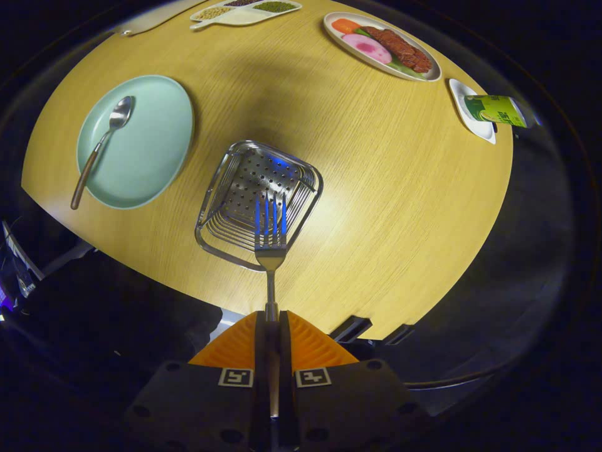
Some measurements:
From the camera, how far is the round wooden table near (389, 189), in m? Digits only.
0.247
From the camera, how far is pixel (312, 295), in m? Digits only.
0.294
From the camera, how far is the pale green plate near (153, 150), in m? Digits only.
0.195
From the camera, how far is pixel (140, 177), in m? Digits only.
0.196
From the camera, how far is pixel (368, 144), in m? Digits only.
0.222
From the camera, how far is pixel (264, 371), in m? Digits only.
0.067
